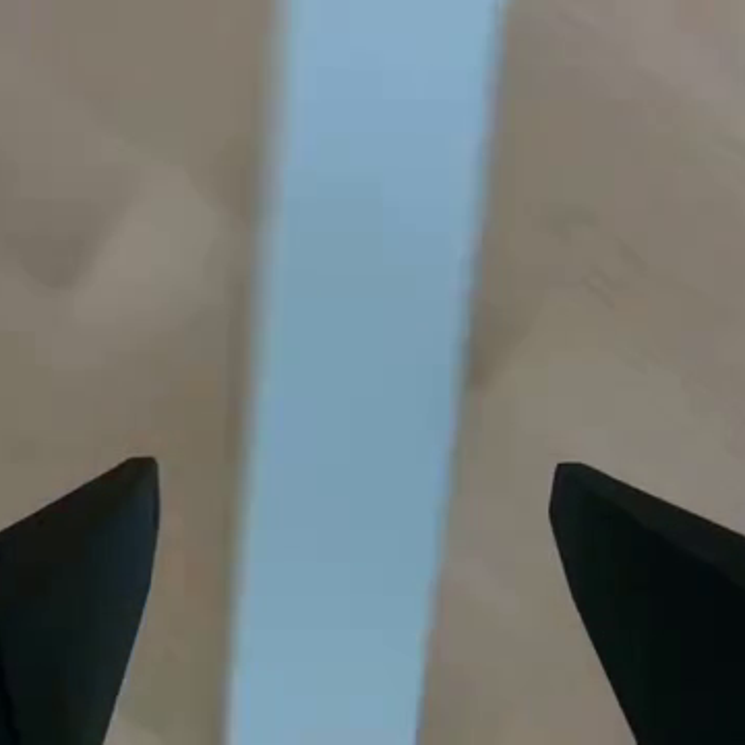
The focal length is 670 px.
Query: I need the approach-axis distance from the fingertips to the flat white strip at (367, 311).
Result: Roughly 7.2 cm.
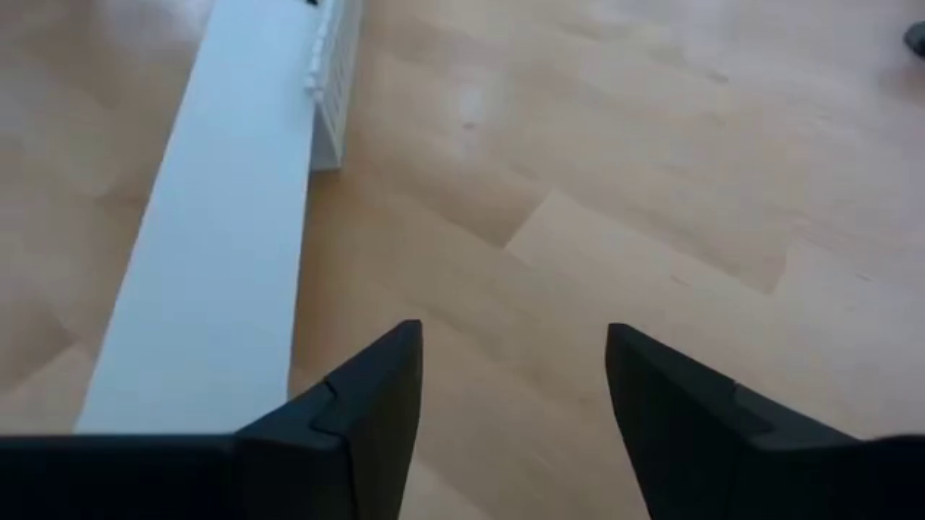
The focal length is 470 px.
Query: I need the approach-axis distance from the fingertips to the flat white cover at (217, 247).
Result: Roughly 5.5 cm.
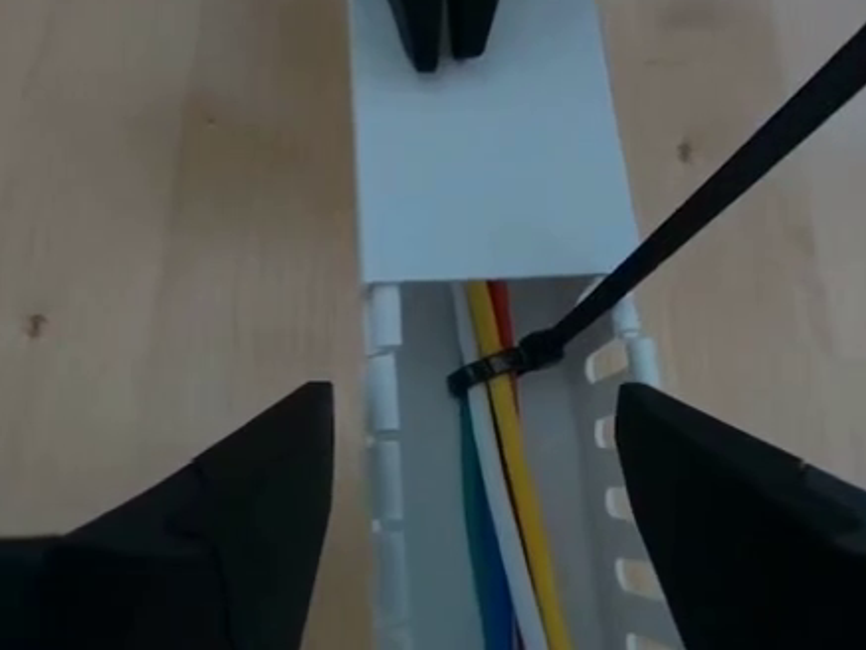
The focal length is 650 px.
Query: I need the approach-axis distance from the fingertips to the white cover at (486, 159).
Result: Roughly 2.3 cm.
